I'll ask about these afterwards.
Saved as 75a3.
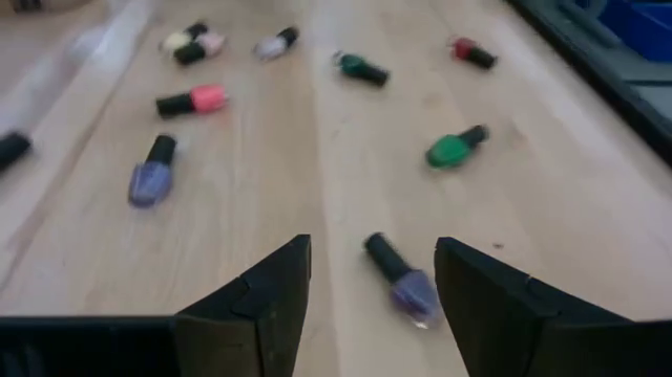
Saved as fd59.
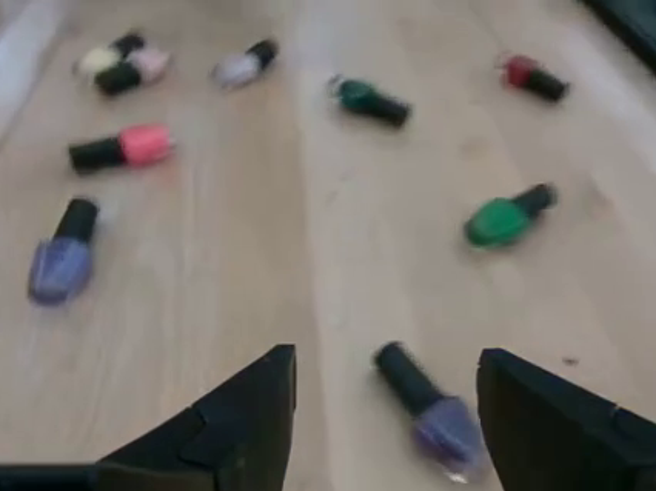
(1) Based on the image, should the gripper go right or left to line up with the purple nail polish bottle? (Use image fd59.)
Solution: left
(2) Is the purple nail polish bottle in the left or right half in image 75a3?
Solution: left
